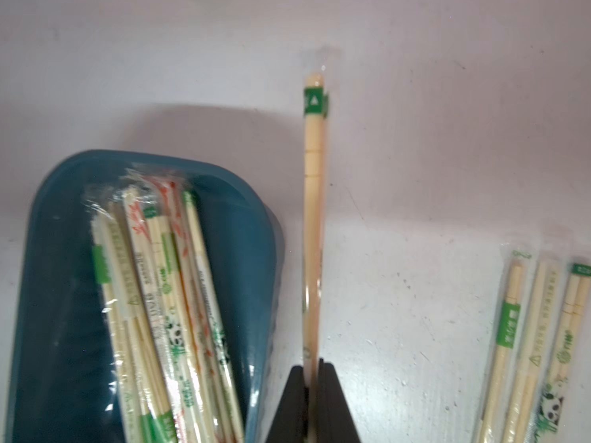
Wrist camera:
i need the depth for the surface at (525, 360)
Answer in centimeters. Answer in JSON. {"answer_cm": 17}
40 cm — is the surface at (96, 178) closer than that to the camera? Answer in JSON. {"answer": true}
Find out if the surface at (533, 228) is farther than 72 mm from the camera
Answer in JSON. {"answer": true}
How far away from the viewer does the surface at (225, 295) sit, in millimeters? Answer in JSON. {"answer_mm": 219}
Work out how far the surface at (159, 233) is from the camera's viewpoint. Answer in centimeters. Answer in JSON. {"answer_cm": 21}
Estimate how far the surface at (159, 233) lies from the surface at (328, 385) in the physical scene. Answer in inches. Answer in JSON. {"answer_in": 7}
